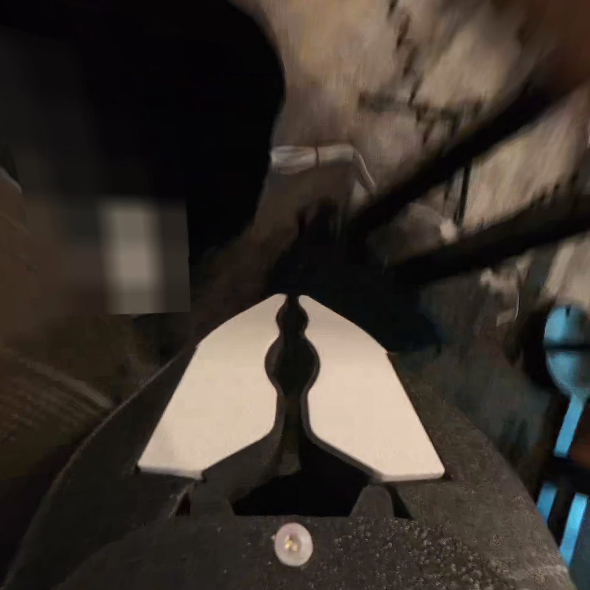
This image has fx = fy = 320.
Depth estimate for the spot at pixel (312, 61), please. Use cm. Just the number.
109.0
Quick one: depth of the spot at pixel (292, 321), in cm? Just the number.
12.3
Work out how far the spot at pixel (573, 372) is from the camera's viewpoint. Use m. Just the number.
1.144
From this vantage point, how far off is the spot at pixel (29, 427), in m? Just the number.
0.142
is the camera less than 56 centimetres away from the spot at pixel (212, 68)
Yes
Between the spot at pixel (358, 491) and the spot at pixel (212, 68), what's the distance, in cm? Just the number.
34.4
